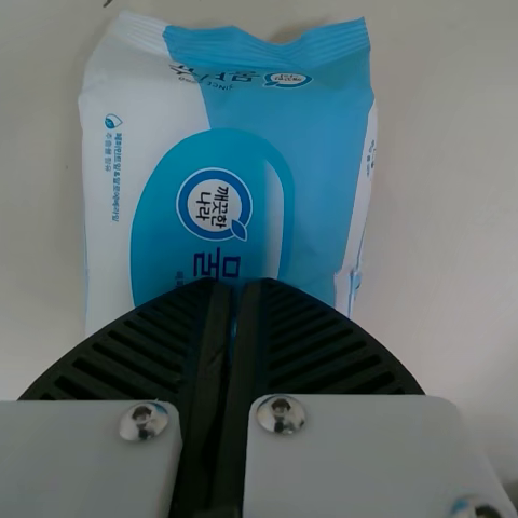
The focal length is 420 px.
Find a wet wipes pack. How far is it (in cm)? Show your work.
Position in the image: (229, 140)
Edges: (83, 173), (373, 164)
Apparent size = sqrt((373 - 83)^2 + (173 - 164)^2) = 290 px
Real size ≈ 7.9 cm
Depth = focal length * real size / apparent size = 420 * 7.9 / 290 = 11.4 cm
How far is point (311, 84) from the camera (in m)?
0.111
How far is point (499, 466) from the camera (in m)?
0.173
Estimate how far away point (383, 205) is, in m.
0.151
